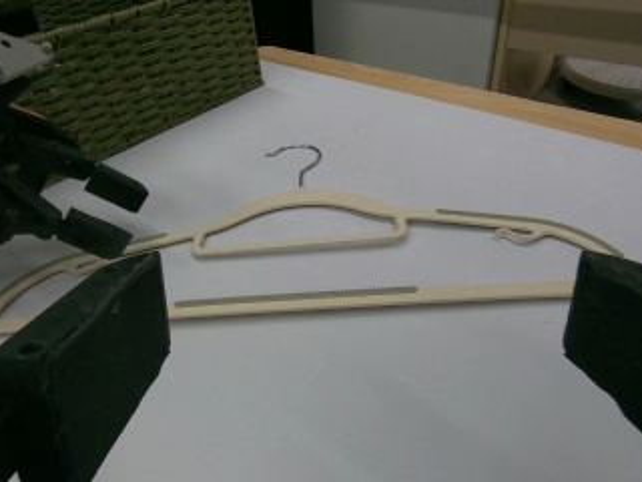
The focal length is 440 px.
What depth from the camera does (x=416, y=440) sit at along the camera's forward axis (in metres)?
0.198

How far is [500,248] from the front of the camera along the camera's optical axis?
288 millimetres

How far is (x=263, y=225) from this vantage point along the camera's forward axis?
1.084 feet

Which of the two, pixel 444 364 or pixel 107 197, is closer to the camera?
pixel 444 364

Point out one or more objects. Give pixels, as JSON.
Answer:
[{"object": "hanger", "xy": [303, 215]}]

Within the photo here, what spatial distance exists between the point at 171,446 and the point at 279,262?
0.131 meters

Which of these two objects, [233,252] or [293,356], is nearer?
[293,356]

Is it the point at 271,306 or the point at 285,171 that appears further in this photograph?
the point at 285,171

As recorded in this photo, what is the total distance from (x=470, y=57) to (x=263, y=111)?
1192 millimetres

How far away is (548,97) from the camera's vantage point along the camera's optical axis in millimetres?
1736

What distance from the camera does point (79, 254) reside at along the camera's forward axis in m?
0.321

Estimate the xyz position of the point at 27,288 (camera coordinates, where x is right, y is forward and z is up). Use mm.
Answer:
(-203, 301, -33)

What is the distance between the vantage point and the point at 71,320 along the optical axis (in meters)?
0.064

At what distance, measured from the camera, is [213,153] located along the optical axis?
0.426 metres

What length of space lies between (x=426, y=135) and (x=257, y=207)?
0.181 m

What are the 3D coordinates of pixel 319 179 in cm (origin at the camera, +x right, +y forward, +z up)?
(-0.1, 37.2, 5.2)

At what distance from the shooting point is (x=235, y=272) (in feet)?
0.970

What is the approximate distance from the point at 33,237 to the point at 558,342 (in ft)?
1.242
